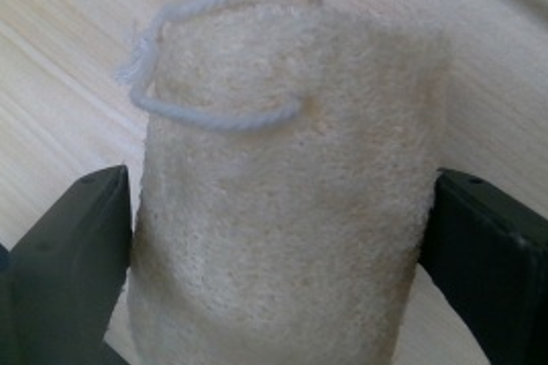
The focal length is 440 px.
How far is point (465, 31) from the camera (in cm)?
11.0
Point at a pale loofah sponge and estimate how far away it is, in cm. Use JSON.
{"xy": [282, 213], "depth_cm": 7.2}
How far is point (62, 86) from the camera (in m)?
0.160
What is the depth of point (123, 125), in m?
0.154
